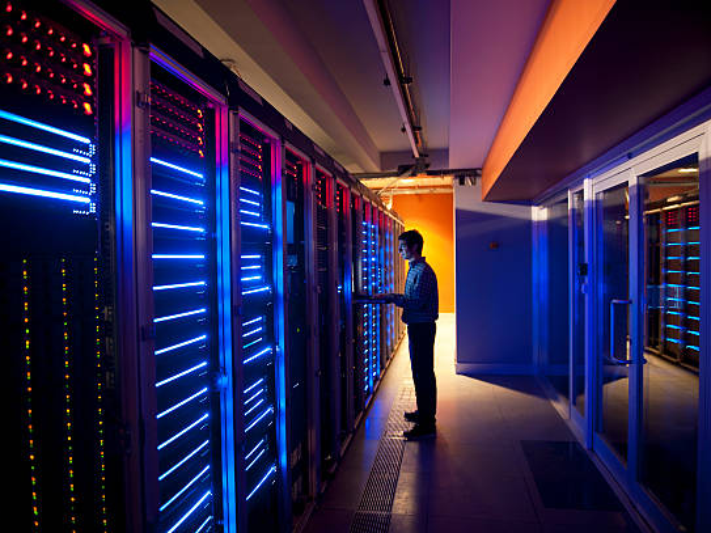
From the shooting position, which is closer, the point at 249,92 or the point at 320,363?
the point at 249,92

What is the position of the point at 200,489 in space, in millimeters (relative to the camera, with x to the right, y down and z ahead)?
(-538, 774, 1583)

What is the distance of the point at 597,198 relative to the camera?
366cm

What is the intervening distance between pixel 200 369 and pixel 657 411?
4.66m

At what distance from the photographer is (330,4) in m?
3.21

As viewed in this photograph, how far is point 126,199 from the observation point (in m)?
1.10

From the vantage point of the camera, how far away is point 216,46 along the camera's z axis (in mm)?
3162

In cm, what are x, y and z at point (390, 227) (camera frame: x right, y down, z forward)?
(52, -59, 692)

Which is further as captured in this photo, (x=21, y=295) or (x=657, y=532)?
(x=657, y=532)

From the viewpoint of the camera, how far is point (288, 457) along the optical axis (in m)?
2.28

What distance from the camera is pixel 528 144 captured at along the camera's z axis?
304 cm

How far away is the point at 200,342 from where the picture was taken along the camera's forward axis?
158 cm

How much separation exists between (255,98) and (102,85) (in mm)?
935

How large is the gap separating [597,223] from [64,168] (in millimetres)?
3704

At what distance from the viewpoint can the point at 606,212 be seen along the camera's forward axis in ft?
12.6

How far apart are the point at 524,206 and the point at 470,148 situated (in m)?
1.55

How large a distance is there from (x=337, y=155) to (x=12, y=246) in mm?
6263

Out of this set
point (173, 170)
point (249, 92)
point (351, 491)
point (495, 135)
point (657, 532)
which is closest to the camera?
point (173, 170)

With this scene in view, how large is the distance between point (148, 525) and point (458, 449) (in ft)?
10.0

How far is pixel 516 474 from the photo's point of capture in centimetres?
332

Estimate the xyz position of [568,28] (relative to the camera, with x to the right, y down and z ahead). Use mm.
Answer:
(811, -907, 1789)

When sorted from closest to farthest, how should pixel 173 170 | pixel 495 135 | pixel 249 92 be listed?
1. pixel 173 170
2. pixel 249 92
3. pixel 495 135

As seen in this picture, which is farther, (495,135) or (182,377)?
(495,135)
